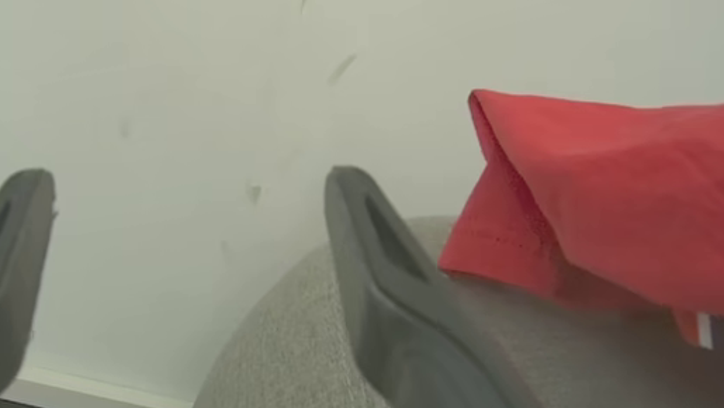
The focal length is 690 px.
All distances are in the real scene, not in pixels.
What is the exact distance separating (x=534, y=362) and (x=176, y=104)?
0.26 m

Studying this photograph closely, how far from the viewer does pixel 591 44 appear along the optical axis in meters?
0.40

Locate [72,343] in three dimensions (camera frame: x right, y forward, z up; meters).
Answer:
(-0.195, 0.442, -0.097)

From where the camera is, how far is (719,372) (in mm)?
200

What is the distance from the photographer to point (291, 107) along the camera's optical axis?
393mm

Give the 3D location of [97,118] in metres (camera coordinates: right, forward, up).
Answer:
(-0.153, 0.379, 0.050)

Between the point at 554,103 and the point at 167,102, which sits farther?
the point at 167,102

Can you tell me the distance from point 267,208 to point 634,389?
0.26 m

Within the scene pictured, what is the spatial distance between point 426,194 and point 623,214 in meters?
0.27

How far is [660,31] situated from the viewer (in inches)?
15.88

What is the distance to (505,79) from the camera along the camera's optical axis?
40.3 cm

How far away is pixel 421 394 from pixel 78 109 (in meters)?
0.35

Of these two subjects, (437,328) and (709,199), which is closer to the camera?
(437,328)

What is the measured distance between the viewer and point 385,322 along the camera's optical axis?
89 mm

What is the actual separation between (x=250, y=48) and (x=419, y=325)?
314 mm

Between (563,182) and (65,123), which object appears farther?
(65,123)

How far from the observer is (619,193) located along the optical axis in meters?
0.16

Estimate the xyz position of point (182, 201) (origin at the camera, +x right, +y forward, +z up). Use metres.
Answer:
(-0.109, 0.408, 0.001)

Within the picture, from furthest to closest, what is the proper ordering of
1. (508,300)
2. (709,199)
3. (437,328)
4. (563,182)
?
(508,300) > (563,182) > (709,199) > (437,328)

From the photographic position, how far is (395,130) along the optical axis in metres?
0.41

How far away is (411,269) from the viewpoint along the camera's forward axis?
0.10 m

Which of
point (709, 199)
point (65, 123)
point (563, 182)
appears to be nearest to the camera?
point (709, 199)

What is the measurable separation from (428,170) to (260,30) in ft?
0.42
